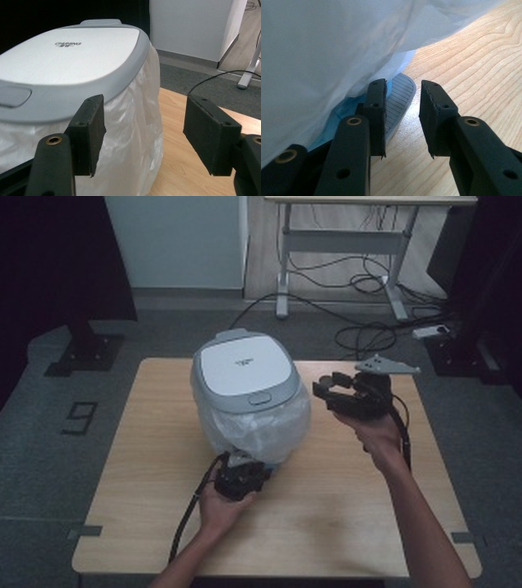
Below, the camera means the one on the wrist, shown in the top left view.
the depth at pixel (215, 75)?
160.3 cm.

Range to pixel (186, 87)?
152.5 cm.

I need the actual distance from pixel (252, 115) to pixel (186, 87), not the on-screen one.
51.8 cm.

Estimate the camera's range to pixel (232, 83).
149.1 cm.

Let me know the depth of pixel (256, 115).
121.1 cm.

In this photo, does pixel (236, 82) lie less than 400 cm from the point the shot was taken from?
Yes.

